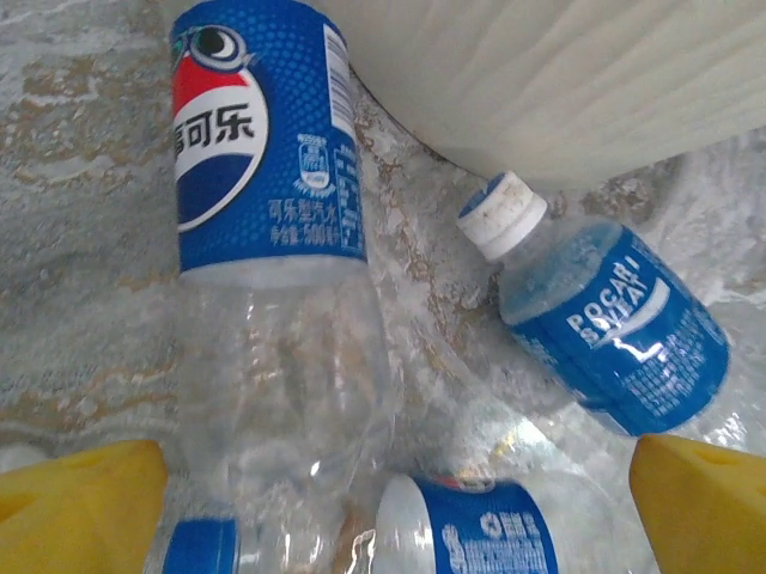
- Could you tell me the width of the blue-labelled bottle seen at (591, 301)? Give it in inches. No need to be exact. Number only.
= 2
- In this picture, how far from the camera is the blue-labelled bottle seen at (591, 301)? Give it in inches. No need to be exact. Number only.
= 6
